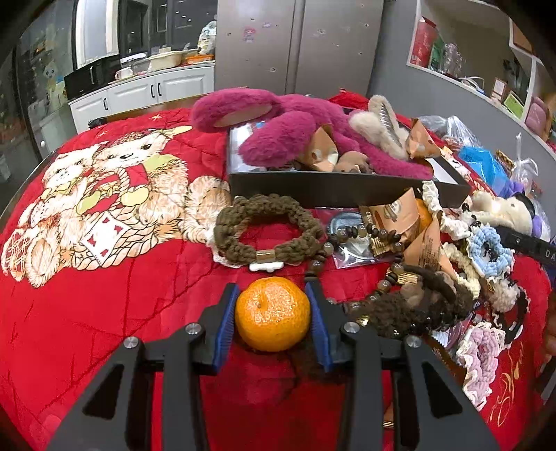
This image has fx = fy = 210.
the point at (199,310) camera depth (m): 0.12
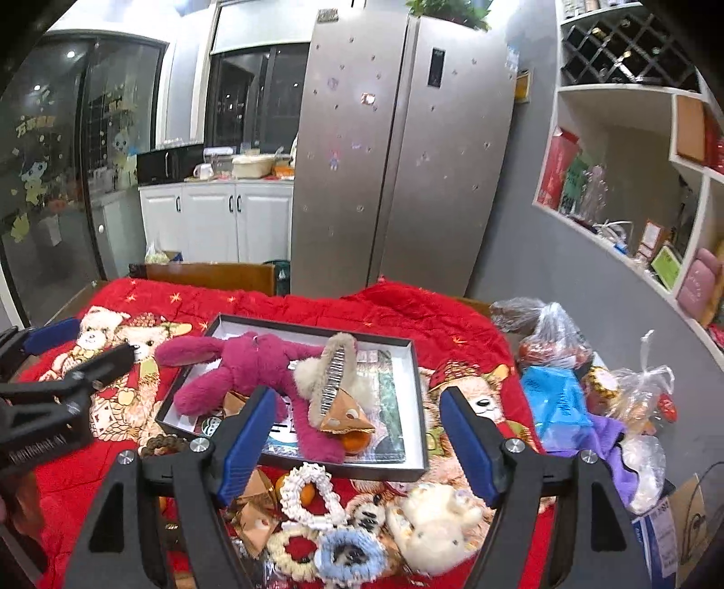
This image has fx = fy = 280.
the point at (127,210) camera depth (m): 1.52
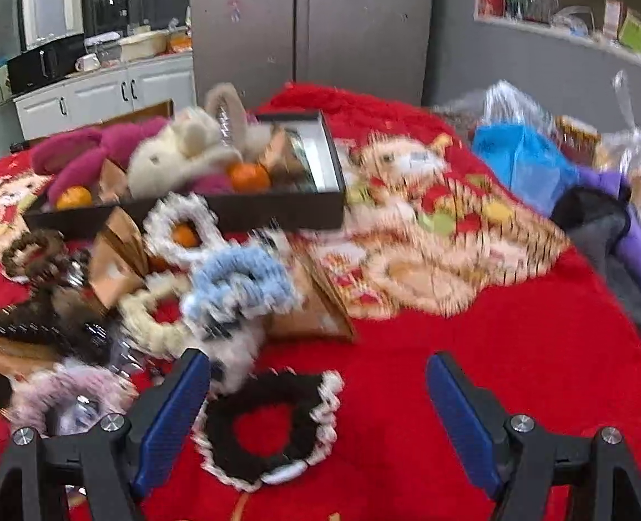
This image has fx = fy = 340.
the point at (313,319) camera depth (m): 0.18
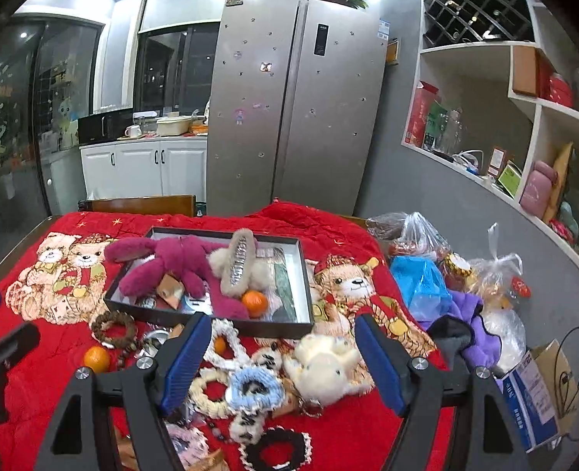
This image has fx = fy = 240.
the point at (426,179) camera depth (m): 0.82
